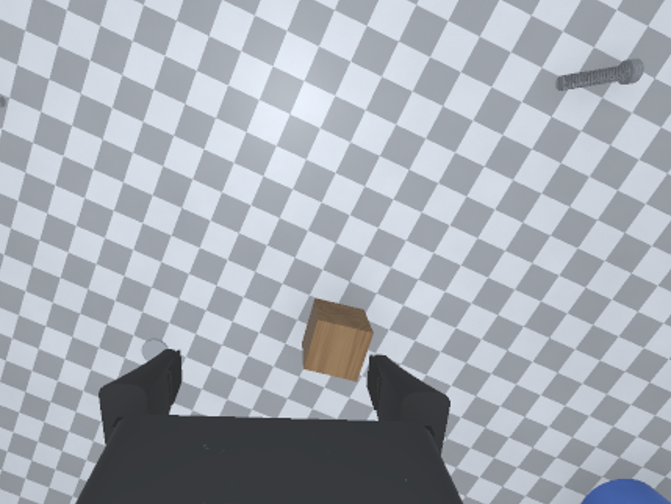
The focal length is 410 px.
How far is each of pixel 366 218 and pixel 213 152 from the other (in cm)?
10.2

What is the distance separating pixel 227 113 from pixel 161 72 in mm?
43

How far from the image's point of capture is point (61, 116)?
22.2cm

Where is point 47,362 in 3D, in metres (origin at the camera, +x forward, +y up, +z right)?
(0.264, -0.079, -0.204)

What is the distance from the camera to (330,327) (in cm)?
24.1

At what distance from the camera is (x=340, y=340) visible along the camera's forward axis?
24.3cm

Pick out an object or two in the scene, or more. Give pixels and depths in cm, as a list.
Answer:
- bolt [602,75]: 24.1 cm
- block [337,340]: 24.3 cm
- coin [152,348]: 26.6 cm

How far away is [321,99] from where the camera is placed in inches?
9.34

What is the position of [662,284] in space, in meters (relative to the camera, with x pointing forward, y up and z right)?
(0.291, -0.020, 0.201)

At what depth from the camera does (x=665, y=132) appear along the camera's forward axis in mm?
264

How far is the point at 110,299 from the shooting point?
25.6cm

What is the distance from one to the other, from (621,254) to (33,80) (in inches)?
14.53

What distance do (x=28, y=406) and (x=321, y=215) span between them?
0.839 ft

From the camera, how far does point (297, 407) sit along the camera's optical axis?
29.2cm

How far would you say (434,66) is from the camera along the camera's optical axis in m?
0.24
